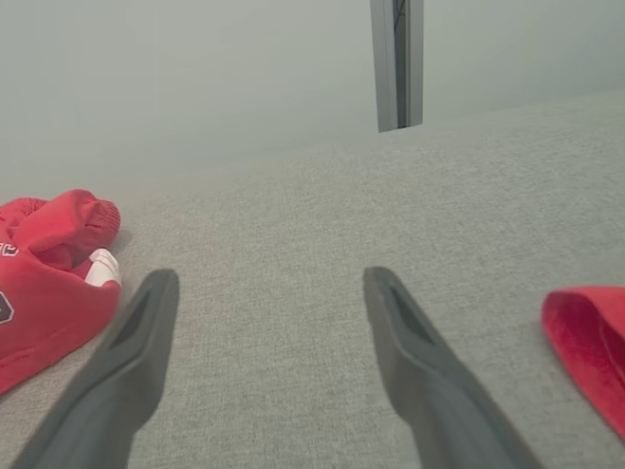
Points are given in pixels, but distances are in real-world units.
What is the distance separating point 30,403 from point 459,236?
24.7cm

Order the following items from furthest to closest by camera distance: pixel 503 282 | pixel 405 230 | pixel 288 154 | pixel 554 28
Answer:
pixel 554 28 → pixel 288 154 → pixel 405 230 → pixel 503 282

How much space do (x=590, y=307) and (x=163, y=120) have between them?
2.095 ft

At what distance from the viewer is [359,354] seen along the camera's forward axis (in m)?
0.221

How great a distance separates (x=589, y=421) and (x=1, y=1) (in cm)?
75.5

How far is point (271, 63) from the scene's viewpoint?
0.669 metres

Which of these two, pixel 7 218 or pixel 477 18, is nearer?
pixel 7 218

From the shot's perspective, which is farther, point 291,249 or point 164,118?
point 164,118

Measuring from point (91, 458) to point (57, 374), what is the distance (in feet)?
0.686

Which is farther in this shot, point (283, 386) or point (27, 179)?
point (27, 179)

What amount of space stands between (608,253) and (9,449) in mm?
309

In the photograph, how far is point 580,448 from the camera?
17.7 cm

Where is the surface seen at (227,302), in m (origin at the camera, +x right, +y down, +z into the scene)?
(-0.048, 0.038, 0.264)

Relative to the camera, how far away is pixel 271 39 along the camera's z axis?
0.650 meters

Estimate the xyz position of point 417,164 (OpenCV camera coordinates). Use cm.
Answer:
(8.1, -5.4, 36.8)

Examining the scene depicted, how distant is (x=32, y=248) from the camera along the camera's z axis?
9.22 inches

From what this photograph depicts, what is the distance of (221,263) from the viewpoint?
0.294m

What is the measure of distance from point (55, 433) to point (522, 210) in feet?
0.924

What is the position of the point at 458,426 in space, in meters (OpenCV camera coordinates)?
(0.020, 0.026, 0.066)

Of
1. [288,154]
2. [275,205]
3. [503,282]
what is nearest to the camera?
[503,282]

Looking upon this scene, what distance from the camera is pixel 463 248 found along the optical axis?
270 mm

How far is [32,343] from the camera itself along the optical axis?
0.760 ft

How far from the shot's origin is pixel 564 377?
0.652 feet
